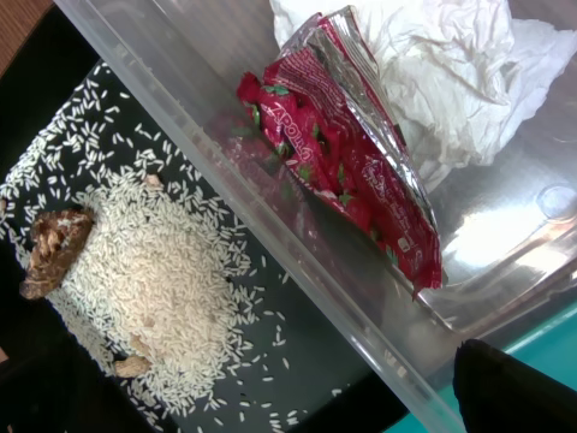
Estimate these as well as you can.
How far is the black tray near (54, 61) laterally from where the fingertips are?
[A] right by 127 mm
[B] left by 127 mm
Answer: B
How far is the white napkin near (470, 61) in front of your fingers, counting only the direction they point?
[A] 30 mm
[B] 16 mm
[C] 105 mm
[D] 56 mm
Answer: C
Would lining up on the white napkin mean heading right?
[A] Yes
[B] No
Answer: A
Looking through the gripper camera, what's the vertical distance between the gripper's aim line and the white napkin?
[A] up by 59 mm
[B] down by 59 mm
Answer: A
tell me up or down in the wrist image to point at the black tray
[A] up
[B] down
Answer: A
